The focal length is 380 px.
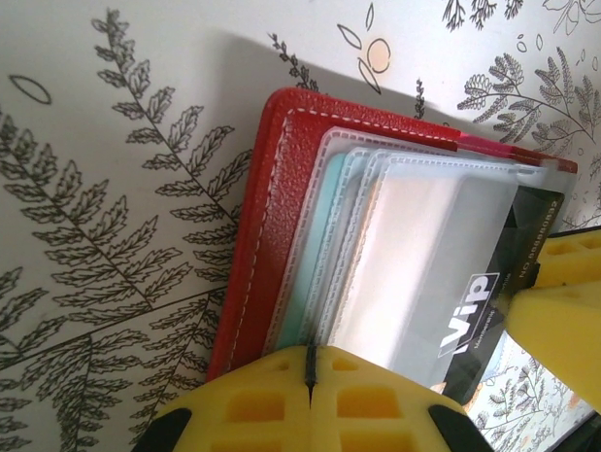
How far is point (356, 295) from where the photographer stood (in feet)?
0.285

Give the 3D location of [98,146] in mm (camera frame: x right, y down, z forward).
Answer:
(-32, -13, 60)

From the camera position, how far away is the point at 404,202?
83 mm

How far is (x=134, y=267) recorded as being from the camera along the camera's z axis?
2.73 inches

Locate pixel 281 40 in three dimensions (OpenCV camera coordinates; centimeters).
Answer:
(-0.4, -3.5, 7.2)

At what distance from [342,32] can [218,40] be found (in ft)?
0.091

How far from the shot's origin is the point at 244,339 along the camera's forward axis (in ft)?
0.254

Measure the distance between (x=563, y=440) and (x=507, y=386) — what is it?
0.221m

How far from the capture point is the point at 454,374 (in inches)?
5.11

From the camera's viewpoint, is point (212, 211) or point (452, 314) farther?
point (452, 314)

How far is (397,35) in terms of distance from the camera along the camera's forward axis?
0.087 meters

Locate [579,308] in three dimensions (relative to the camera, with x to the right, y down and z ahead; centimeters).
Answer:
(7.9, 2.3, 10.5)

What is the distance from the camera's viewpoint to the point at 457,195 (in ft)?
0.302

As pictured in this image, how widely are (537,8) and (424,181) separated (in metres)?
0.079

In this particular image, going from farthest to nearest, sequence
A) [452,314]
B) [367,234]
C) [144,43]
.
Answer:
[452,314] > [367,234] > [144,43]

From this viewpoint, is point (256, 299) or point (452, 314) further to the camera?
point (452, 314)

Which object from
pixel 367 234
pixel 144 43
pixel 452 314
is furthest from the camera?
pixel 452 314

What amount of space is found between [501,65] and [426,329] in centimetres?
8.2

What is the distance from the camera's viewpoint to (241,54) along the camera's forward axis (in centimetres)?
6.8

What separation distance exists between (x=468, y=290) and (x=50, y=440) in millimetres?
108

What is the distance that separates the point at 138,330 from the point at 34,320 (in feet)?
0.058

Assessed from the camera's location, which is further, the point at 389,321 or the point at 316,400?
the point at 389,321

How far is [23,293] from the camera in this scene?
0.199ft
